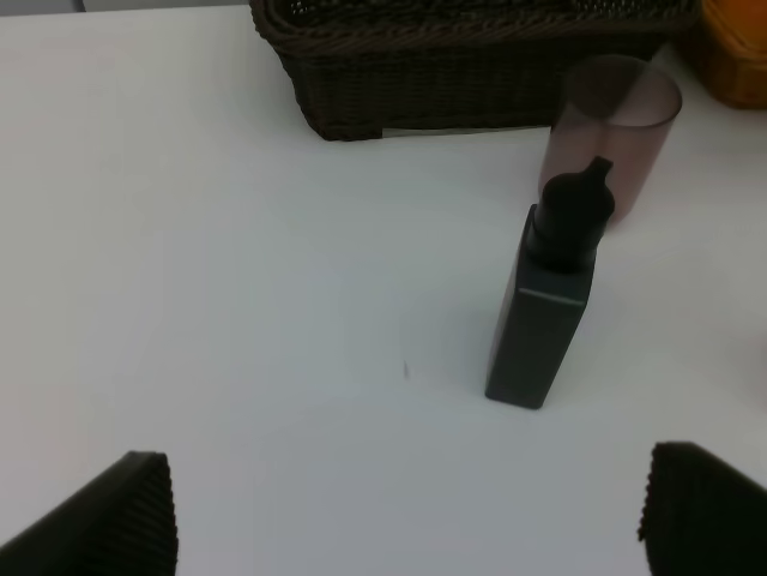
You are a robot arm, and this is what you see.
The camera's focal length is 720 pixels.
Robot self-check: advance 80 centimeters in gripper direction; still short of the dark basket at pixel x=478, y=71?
No.
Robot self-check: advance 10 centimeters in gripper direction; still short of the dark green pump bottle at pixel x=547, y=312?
Yes.
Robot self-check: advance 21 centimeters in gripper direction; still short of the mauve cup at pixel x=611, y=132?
Yes.
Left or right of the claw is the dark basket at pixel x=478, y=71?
Right.
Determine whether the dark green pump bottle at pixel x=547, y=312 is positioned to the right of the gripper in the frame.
Yes.
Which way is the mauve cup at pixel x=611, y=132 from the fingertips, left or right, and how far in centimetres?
12.6 centimeters right.
